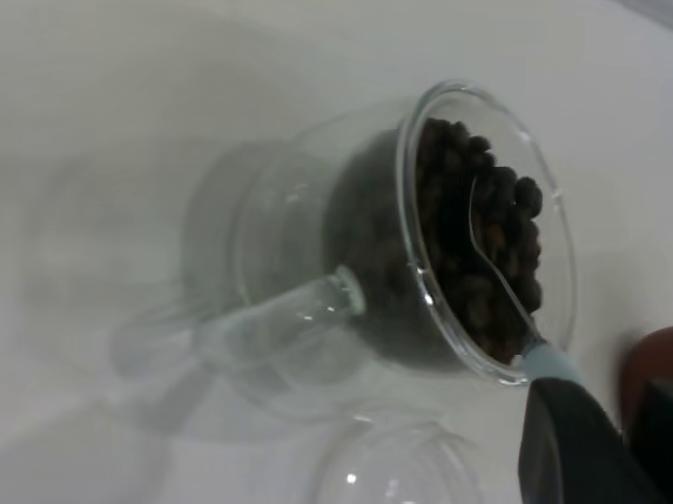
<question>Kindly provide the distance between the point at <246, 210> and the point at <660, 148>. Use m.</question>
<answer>~0.421m</answer>
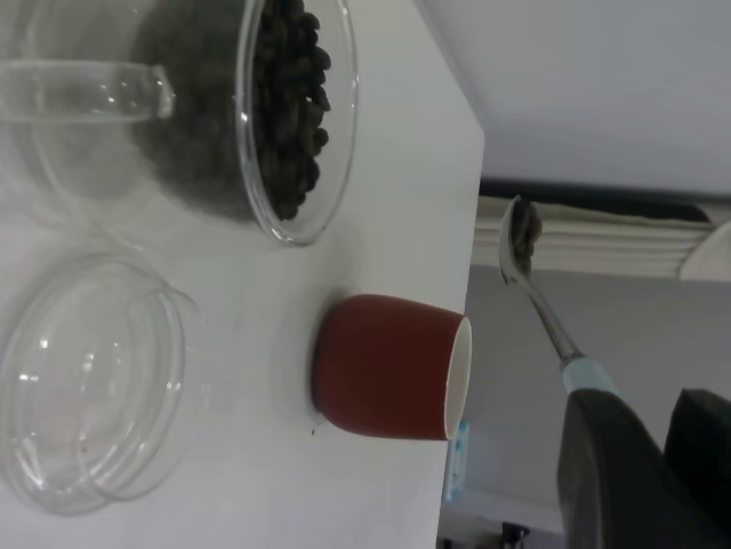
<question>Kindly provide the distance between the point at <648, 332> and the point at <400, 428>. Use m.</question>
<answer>~1.277m</answer>
